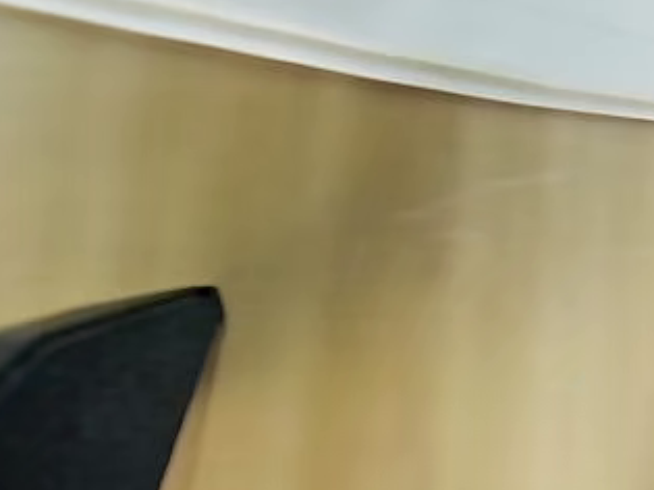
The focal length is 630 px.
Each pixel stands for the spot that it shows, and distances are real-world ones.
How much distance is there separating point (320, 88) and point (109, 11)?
0.03m

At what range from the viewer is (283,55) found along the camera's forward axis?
0.377 ft

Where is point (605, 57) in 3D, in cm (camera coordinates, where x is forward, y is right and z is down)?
(14.2, 6.6, -4.5)

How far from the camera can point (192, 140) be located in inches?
4.35

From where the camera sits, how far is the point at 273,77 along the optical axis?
0.12 meters

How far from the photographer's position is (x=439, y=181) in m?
0.13

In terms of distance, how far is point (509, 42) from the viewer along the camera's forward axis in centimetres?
13.1

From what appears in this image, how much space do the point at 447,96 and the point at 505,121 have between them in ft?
0.05

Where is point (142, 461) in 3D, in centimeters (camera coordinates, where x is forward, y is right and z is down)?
(8.2, -2.1, 2.6)

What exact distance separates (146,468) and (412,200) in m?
0.07

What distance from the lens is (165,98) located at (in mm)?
109

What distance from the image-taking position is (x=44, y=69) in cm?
10.5

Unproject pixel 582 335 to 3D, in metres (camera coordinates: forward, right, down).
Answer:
(0.138, 0.059, 0.021)

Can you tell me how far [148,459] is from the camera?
0.08 metres

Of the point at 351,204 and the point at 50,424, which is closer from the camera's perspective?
the point at 50,424

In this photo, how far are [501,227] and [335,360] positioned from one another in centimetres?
4.6

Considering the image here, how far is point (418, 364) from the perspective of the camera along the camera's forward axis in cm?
12.2

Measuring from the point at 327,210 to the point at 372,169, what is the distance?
12 mm

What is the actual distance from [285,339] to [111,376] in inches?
1.62

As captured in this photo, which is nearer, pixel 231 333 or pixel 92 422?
pixel 92 422
